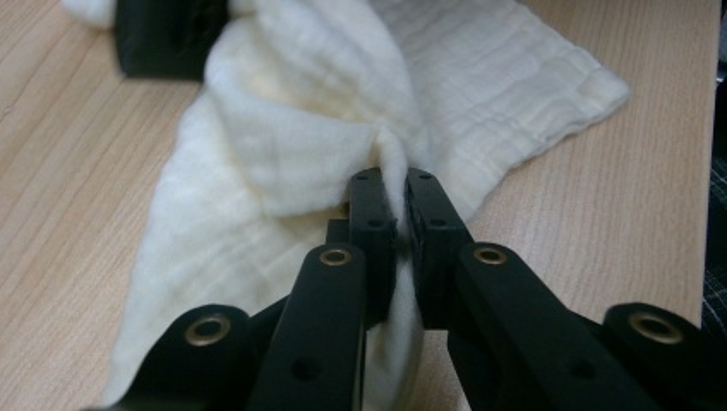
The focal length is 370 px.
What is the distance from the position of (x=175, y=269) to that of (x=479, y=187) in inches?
3.55

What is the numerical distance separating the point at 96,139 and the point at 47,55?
0.050m

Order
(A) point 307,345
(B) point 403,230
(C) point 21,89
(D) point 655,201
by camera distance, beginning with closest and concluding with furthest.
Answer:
(A) point 307,345 < (B) point 403,230 < (D) point 655,201 < (C) point 21,89

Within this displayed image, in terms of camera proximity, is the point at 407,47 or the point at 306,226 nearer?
the point at 306,226

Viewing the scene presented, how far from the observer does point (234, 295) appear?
0.305 ft

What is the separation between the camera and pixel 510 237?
0.112m

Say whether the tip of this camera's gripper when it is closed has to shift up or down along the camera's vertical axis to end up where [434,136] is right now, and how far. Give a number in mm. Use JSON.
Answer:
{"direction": "up", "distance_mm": 24}

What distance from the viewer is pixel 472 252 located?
0.239ft

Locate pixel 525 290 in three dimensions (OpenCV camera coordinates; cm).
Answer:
(2.7, 1.4, 6.3)

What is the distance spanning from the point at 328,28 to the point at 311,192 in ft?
0.161

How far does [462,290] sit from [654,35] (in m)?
0.142

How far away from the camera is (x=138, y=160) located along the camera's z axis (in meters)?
0.126

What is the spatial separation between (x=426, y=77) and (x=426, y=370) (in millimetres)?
98

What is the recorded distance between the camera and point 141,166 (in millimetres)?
125

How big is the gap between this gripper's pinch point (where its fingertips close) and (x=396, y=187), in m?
0.015

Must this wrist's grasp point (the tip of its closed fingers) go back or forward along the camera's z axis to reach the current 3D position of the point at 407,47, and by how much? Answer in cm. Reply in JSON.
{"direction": "forward", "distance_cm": 2.9}

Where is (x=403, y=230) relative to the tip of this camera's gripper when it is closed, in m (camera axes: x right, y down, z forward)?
(0.000, 0.004, -0.019)

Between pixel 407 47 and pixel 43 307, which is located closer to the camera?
pixel 43 307

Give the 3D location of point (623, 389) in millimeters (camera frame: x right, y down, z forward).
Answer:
(32, 23, 45)

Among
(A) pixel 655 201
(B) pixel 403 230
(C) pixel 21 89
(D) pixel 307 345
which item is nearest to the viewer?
(D) pixel 307 345

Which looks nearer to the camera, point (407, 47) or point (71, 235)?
point (71, 235)

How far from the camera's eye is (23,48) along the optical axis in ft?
0.483

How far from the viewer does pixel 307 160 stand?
3.91 inches

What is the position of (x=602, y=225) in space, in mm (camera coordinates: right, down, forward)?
(73, 6, 113)

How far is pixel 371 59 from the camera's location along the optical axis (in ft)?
0.358

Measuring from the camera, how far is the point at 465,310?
71 millimetres

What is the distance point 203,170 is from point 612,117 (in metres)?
0.135
